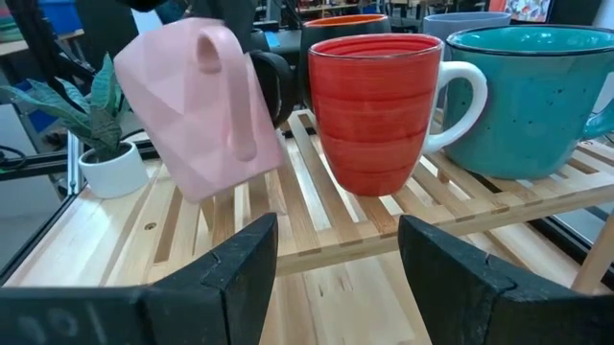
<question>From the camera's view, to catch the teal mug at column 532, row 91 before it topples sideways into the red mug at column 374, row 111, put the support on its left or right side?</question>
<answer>left</answer>
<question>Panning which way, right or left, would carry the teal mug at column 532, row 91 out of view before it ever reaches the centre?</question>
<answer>left</answer>
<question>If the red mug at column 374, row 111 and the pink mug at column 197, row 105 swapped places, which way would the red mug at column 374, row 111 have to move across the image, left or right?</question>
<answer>left</answer>
